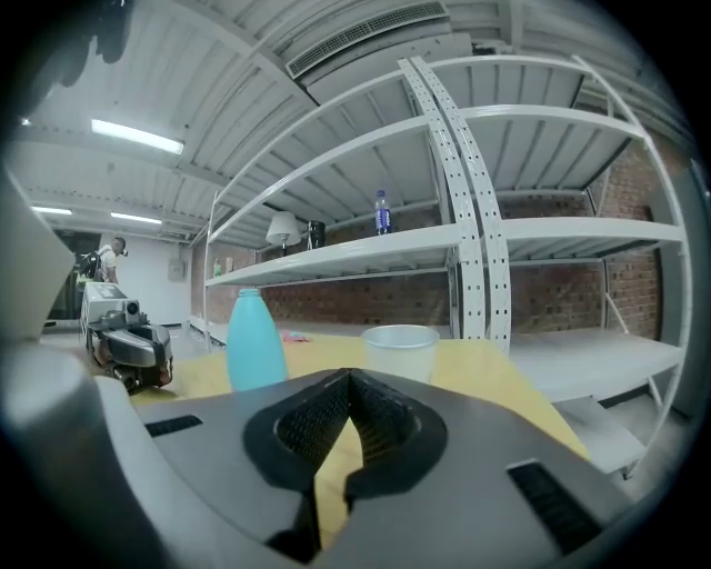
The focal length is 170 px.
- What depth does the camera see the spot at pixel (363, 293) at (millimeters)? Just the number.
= 1199
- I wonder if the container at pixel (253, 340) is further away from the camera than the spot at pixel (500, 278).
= No.
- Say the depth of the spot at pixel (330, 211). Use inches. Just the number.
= 43.4
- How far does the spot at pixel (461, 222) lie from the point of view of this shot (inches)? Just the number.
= 13.9
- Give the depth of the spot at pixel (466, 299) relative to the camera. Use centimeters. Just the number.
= 34.8
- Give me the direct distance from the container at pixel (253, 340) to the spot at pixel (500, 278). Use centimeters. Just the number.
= 48.6
